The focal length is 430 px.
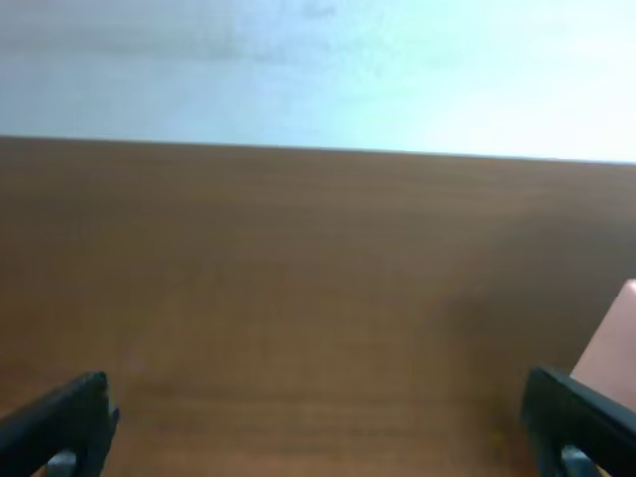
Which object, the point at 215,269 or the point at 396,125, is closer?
the point at 215,269

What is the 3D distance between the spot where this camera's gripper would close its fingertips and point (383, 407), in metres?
0.201

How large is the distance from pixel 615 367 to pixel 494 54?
401 millimetres

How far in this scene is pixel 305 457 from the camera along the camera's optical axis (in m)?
0.250

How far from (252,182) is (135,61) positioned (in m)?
0.220

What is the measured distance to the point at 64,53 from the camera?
543 millimetres

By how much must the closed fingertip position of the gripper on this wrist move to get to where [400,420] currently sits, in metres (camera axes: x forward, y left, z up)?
(0.174, -0.052, -0.081)

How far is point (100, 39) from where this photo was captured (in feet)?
1.740

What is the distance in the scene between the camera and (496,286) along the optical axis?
1.216ft

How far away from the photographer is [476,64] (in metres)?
0.515

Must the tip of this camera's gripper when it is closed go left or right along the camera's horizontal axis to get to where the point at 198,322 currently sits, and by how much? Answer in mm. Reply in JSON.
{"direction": "left", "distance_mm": 93}

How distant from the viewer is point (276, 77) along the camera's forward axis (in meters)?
0.542

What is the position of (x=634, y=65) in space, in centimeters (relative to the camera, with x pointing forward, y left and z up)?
(50.2, -37.5, 20.5)

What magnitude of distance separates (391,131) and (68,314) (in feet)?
1.398

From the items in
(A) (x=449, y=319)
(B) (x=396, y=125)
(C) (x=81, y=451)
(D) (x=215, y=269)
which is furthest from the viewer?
(B) (x=396, y=125)

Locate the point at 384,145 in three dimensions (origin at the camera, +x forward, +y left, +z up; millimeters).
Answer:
(583, -91, 127)

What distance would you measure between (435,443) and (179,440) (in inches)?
6.05

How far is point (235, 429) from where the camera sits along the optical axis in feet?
0.862

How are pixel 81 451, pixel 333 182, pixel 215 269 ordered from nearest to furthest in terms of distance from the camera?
pixel 81 451, pixel 215 269, pixel 333 182

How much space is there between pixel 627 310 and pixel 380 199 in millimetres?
291

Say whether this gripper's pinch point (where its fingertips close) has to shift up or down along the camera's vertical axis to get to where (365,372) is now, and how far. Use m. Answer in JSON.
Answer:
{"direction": "down", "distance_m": 0.059}

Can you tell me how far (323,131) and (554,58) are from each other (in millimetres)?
291

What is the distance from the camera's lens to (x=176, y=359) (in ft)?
1.001

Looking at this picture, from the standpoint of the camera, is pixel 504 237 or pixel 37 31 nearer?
pixel 504 237

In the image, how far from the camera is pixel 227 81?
0.549 m

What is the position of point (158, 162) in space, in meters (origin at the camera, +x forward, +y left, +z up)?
(0.553, 0.205, 0.098)
